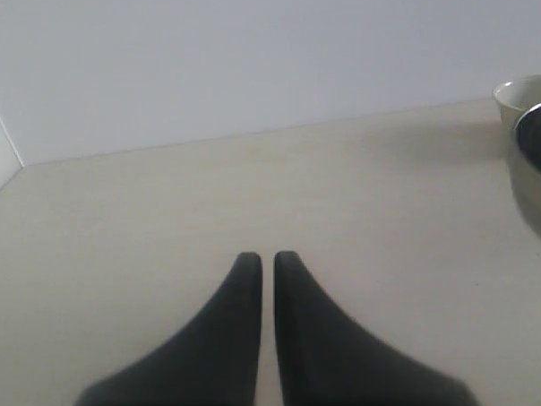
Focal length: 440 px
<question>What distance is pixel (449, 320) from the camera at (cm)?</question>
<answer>Around 34.1 cm</answer>
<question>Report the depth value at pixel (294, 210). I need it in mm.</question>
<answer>Around 499 mm</answer>
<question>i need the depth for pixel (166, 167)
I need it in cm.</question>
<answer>Around 65.2 cm</answer>
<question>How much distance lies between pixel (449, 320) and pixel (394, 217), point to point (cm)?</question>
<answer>Around 13.7 cm</answer>
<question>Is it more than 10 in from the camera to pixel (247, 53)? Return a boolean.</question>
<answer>True</answer>
